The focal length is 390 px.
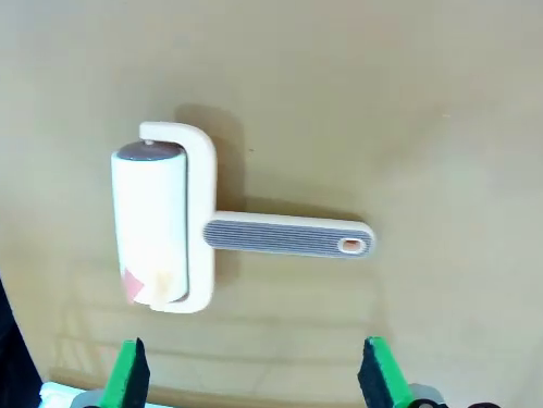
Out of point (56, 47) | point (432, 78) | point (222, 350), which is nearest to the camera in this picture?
point (432, 78)

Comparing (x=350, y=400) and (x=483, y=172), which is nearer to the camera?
(x=483, y=172)

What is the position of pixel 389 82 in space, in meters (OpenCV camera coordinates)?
(0.071, -0.075, 0.225)

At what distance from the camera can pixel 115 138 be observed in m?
0.267

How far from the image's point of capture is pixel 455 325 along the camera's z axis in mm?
278

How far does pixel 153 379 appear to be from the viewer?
0.353m

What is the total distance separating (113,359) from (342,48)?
348mm

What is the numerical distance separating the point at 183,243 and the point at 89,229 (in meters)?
0.104

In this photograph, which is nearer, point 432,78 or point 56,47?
point 432,78

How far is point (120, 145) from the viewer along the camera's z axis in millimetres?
268

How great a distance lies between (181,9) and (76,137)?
0.406ft

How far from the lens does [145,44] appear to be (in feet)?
0.786

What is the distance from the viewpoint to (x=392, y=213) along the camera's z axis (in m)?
0.255

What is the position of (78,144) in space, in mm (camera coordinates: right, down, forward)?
(-146, -47, 274)

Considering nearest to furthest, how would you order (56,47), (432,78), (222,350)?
(432,78) → (56,47) → (222,350)

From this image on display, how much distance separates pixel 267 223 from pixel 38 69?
21.3 centimetres

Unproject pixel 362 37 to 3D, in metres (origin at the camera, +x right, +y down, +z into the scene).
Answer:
(0.054, -0.100, 0.218)

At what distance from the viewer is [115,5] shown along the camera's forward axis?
0.232 meters

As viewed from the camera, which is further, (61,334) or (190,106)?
(61,334)

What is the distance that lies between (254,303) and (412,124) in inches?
6.90

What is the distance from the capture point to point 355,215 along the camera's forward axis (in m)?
0.259

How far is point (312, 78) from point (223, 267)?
14.9cm

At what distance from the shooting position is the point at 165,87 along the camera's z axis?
0.815 ft
